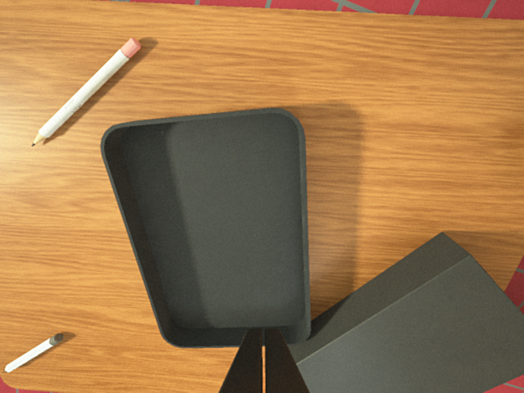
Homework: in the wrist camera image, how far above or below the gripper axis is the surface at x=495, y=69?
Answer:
Up 4.6 in
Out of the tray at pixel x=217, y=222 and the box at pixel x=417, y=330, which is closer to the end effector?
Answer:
The tray
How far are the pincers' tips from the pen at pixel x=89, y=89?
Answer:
8.0 in
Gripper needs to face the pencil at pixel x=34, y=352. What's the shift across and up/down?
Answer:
Left 10.6 in, then down 7.1 in
